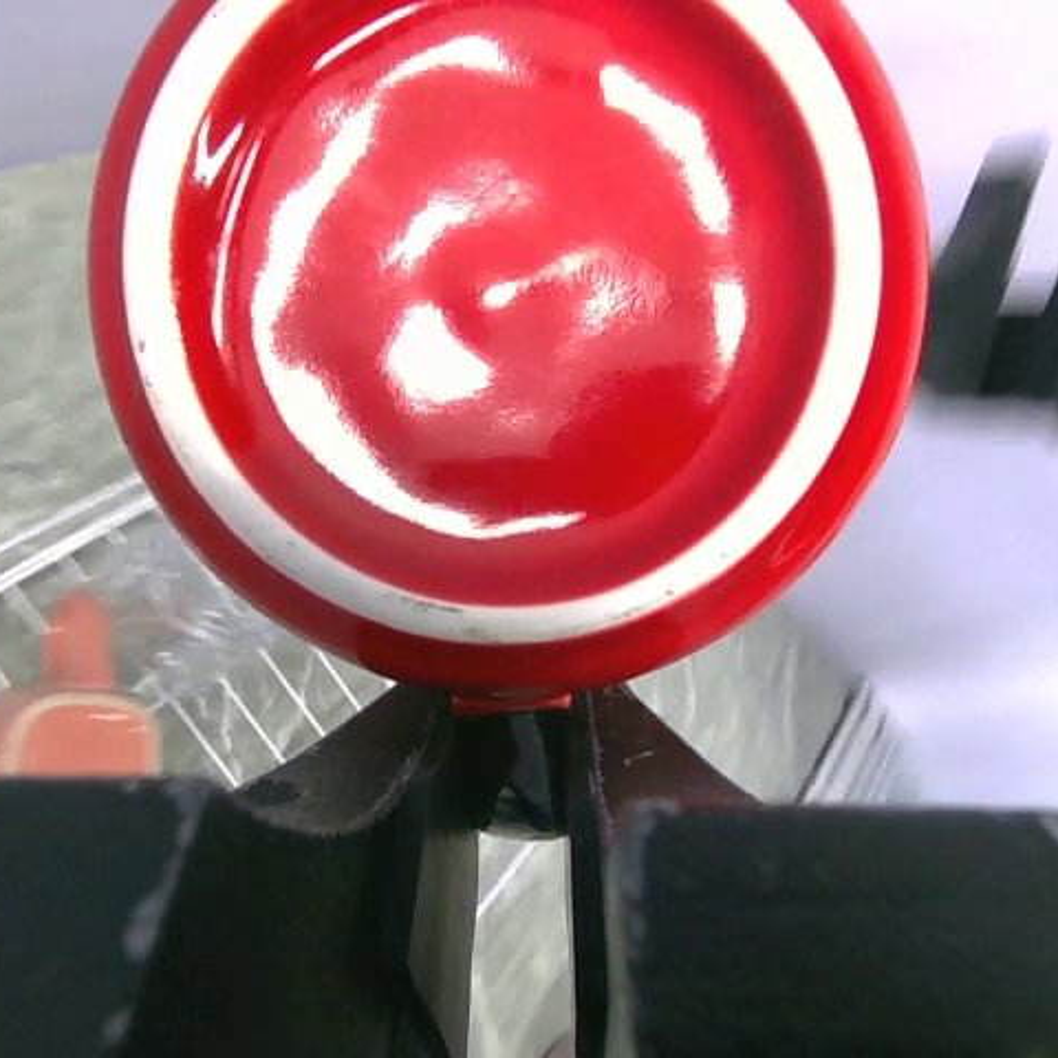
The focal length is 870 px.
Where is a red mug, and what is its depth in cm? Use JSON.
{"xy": [508, 309], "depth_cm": 8.6}
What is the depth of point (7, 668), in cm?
41.8
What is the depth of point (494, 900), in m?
0.557
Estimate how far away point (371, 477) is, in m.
0.085
